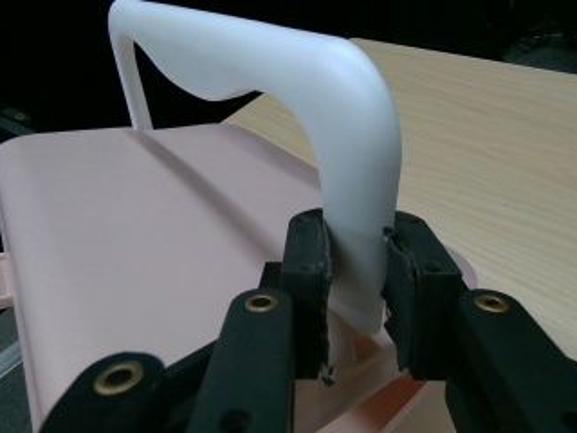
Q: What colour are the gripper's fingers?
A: The gripper's fingers are black.
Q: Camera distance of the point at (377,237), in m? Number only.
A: 0.092
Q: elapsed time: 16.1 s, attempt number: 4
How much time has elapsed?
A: 16.1 s
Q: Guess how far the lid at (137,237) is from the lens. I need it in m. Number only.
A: 0.157
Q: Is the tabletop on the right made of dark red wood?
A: No, the tabletop on the right has a light, pale wood-grain look.
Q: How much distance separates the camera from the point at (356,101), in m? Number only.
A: 0.078
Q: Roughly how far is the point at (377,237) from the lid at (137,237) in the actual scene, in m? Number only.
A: 0.103
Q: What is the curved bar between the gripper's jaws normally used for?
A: It is a handle, normally used for lifting and carrying the container it belongs to.
